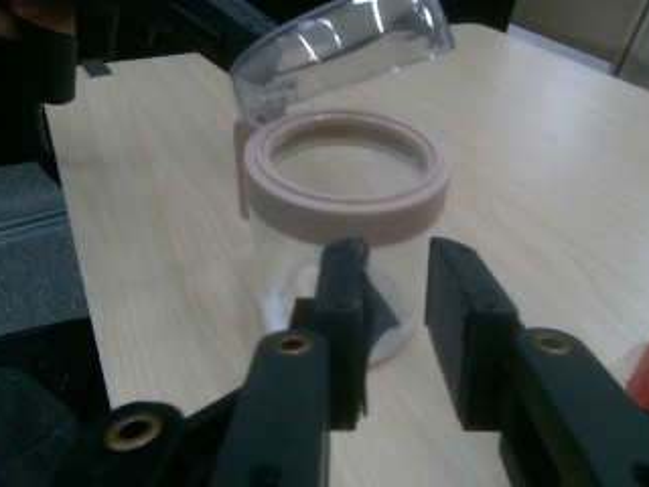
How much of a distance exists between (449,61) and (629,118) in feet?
0.66

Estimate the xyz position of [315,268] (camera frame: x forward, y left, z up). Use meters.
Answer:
(0.160, 0.003, -0.009)

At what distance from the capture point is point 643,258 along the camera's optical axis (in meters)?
0.26

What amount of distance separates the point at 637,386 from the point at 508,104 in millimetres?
335

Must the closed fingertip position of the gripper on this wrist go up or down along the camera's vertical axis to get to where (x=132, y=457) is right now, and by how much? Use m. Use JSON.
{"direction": "down", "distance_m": 0.018}

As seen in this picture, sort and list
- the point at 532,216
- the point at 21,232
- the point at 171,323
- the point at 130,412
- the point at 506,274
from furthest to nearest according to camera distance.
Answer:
the point at 21,232, the point at 532,216, the point at 506,274, the point at 171,323, the point at 130,412

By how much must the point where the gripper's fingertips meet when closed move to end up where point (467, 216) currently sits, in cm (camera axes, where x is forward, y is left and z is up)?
(17.5, -7.9, 2.7)

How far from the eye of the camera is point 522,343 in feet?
0.22

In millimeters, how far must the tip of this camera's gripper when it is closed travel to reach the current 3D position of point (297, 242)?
51

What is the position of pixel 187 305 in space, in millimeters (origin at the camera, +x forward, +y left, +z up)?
(228, 69, -32)

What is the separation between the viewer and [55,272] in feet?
3.66

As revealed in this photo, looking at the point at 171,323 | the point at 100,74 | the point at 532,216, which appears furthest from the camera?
the point at 100,74

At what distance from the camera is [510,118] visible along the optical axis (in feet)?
1.31

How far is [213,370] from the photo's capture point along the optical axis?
0.20 m

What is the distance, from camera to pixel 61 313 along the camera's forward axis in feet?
3.35

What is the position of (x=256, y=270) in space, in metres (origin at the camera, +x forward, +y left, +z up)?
(0.248, 0.037, -0.015)

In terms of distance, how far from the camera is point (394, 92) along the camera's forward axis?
1.428 feet

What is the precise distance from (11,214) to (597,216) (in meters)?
1.45

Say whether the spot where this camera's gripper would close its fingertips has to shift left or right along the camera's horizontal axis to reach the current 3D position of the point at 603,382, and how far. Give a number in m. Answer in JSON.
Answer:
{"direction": "right", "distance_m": 0.021}

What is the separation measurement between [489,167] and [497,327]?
0.29 metres

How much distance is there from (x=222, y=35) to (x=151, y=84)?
0.29 meters

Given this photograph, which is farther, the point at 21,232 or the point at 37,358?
the point at 21,232

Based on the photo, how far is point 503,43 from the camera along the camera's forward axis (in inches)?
22.59

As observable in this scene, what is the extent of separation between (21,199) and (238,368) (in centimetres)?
140.9

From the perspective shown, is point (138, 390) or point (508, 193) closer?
point (138, 390)

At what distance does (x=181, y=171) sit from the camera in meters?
0.32

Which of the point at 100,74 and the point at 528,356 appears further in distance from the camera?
the point at 100,74
